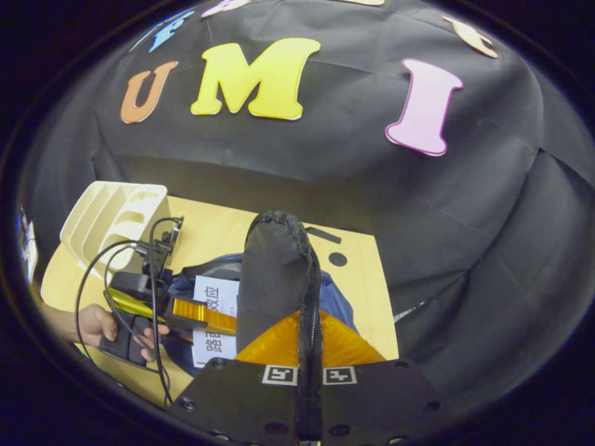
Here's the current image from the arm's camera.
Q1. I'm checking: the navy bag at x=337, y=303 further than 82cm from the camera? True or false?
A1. false

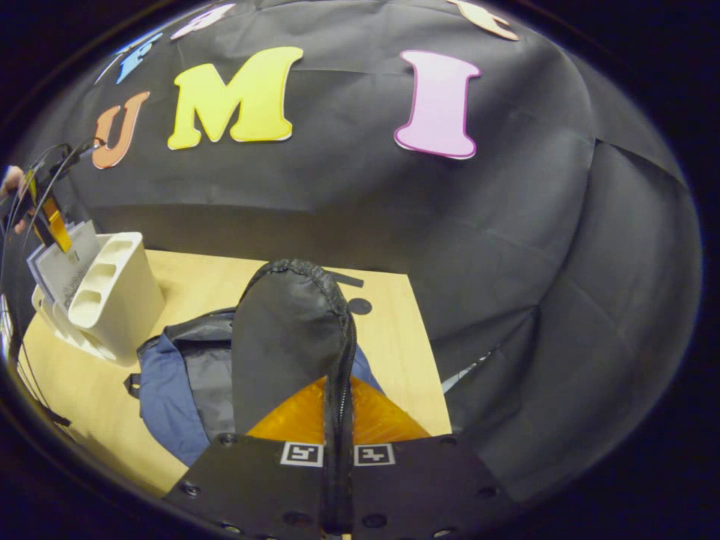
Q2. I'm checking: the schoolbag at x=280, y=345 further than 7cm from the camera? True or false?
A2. true

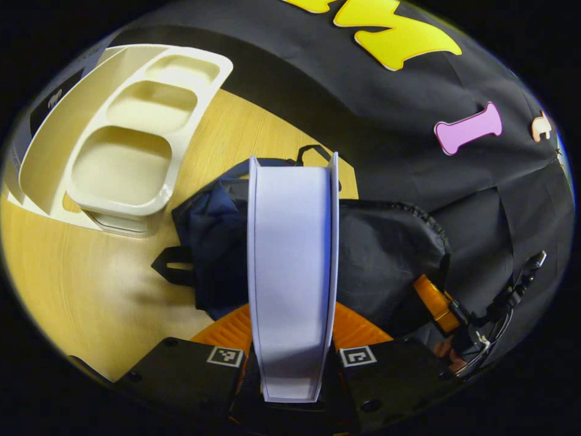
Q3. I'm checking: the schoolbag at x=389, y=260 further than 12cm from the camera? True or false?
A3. true

